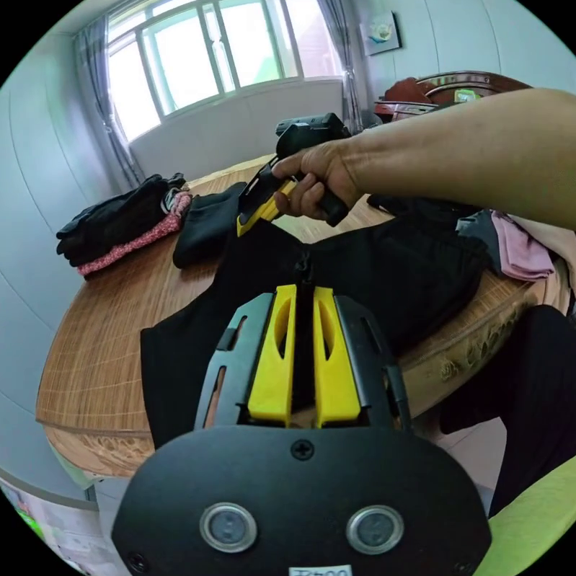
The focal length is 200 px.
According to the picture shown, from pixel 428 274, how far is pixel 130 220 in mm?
1211

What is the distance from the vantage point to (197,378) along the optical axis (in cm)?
37.4

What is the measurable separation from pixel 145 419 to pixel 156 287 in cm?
48.3

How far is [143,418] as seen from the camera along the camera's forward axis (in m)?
0.345

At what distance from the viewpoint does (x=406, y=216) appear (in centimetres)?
61.6

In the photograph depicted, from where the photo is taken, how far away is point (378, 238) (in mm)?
562

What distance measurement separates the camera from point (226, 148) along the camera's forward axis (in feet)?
8.335

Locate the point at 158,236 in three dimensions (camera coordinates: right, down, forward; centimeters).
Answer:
(-67.1, -26.5, 92.2)

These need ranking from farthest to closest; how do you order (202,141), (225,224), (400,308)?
(202,141) → (225,224) → (400,308)

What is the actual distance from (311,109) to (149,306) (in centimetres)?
335.8

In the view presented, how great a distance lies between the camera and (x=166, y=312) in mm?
574

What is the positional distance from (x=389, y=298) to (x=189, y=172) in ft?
10.969

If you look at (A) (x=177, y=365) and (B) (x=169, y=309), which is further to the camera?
(B) (x=169, y=309)

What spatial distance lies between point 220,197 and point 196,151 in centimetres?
248.4

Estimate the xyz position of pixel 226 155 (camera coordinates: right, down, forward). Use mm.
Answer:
(-953, -1977, 2612)

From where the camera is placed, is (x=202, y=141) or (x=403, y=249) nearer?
(x=403, y=249)

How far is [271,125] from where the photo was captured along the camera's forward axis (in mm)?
2437

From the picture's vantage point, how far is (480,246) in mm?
403

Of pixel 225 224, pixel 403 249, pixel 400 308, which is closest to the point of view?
pixel 400 308

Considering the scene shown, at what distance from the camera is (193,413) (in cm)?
32.3

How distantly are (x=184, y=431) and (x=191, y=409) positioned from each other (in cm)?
4.6

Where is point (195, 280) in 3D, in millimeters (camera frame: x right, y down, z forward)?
(-315, -26, 652)
